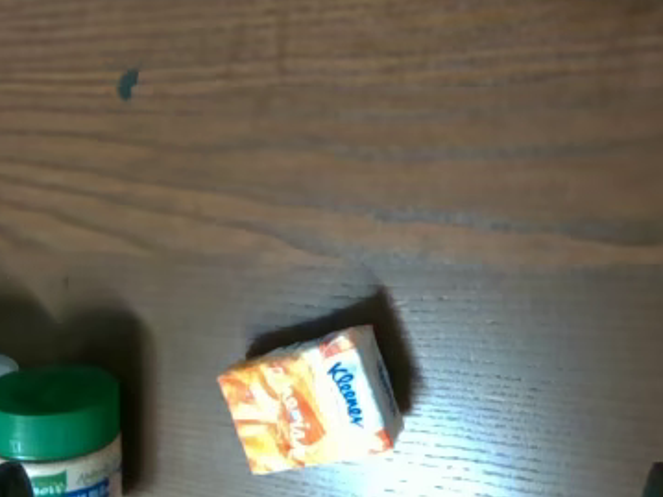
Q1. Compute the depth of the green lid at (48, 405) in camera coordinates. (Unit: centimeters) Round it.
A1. About 28 centimeters.

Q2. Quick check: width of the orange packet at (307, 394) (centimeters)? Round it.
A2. About 5 centimeters across.

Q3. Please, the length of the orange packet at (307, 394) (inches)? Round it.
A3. Roughly 3 inches.

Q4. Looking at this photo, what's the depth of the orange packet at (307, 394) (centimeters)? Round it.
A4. Depth: 26 centimeters.

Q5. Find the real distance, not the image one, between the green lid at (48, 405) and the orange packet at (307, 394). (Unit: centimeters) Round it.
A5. Roughly 13 centimeters.

